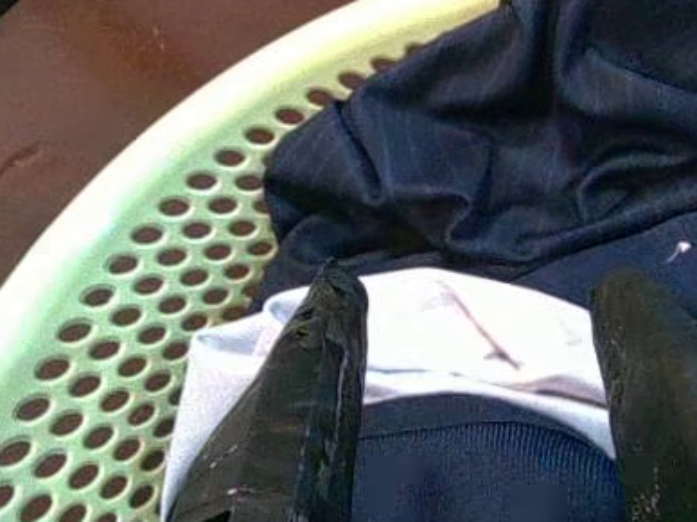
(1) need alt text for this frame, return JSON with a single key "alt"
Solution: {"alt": "Gripper fingers over navy and white clothes in a light green perforated basket"}
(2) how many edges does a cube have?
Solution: 12 edges
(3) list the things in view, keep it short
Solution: basket, navy fabric, white fabric, gripper fingers, brown surface
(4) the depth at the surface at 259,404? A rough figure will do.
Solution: 3 inches
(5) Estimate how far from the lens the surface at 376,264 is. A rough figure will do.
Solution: 9 inches
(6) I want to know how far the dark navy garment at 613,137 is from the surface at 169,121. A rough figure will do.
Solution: 5 inches
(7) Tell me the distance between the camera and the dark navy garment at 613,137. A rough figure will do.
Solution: 7 inches
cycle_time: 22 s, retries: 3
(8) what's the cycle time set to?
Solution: 22 s
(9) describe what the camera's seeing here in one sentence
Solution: Two dark gripper fingers reach over dark navy and white fabric in a pale green plastic basket with round holes, which sits on a brown surface.
